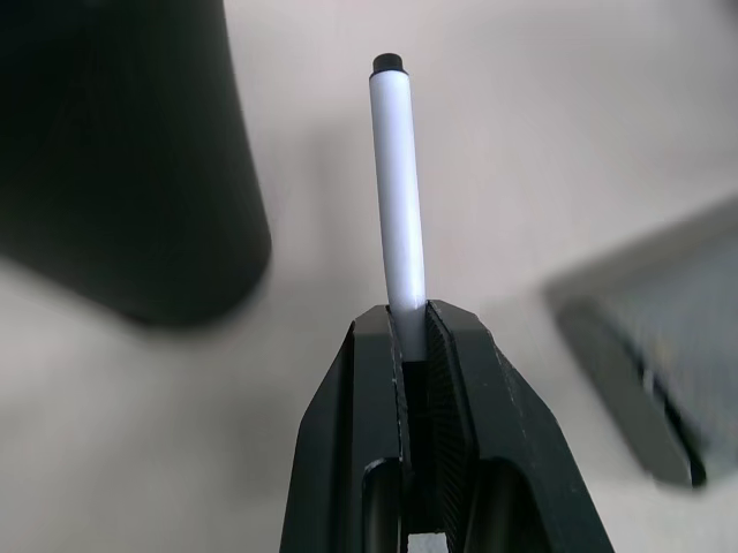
1. i need the depth for the surface at <401, 217>
I need it in mm. Just the number.
95
2. If I drew a straight line from the case @ <657, 345> to the marker @ <397, 196>, how long would it be? I need it in mm. Just the number.
86
3. I want to know how far the case @ <657, 345> is from the camera. I need it in mm. Just the number.
124
4. Please tell me the depth of the marker @ <397, 196> as seen from the camera. I need it in mm. Just the number.
95
5. Do you think the surface at <331, 383> or the surface at <655, 355> is closer to the camera?
surface at <331, 383>
